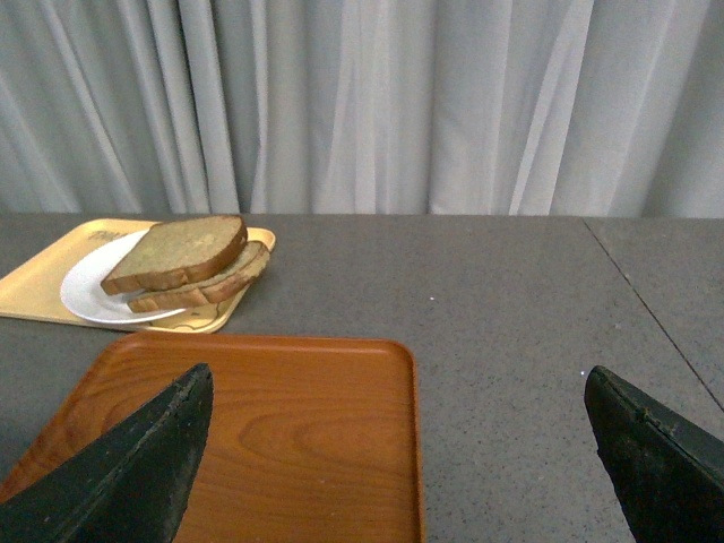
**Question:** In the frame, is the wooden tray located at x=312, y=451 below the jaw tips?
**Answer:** Yes.

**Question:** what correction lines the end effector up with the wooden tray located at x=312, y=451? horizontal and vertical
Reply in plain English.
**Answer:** To point right at the wooden tray located at x=312, y=451, I need to shift 47 millimetres left and 225 millimetres down.

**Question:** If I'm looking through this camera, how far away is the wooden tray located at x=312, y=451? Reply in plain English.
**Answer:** In this image, the depth of the wooden tray located at x=312, y=451 is roughly 351 millimetres.

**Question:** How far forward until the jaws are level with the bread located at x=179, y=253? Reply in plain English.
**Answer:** Moving straight along its axis, the tool tip reaches the level of the bread located at x=179, y=253 after 341 millimetres.

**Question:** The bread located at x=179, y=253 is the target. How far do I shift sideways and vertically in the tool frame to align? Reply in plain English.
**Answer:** The alignment correction needed for the bread located at x=179, y=253 in the gripper's own frame is 200 millimetres left and 144 millimetres down.

